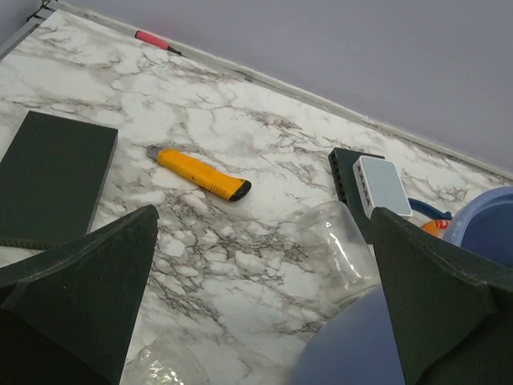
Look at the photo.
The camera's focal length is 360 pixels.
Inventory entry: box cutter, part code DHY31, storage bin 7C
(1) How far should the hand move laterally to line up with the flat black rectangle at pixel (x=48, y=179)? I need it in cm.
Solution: Left: 24.0 cm.
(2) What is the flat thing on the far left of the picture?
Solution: A dark notebook or flat box
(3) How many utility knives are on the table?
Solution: One
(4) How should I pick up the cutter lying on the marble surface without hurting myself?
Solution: Make sure the blade is fully retracted, then grip it by the handle.
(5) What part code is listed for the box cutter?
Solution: DHY31
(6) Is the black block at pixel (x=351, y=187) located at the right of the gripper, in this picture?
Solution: Yes.
